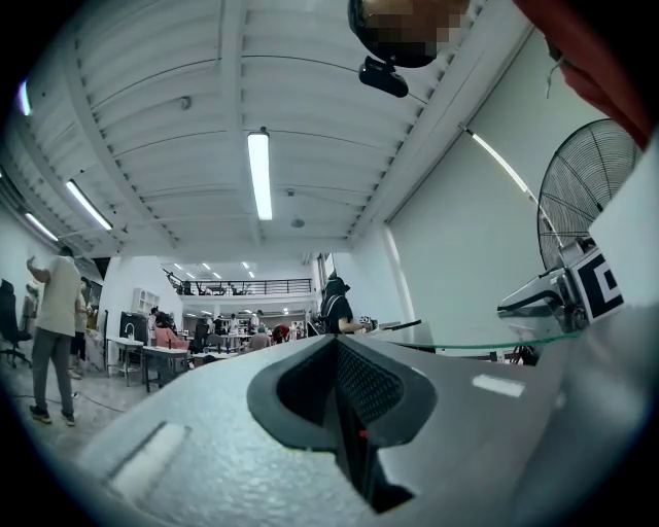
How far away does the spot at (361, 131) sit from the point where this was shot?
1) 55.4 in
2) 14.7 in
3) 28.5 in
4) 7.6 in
1) 55.4 in
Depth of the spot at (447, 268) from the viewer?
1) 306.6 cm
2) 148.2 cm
2) 148.2 cm
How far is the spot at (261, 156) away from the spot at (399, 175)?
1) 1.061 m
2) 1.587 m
2) 1.587 m
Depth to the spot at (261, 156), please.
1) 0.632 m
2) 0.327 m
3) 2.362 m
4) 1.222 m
4) 1.222 m
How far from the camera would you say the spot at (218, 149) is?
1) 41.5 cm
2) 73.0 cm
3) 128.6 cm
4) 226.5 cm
3) 128.6 cm
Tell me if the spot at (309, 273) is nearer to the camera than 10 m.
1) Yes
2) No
1) Yes
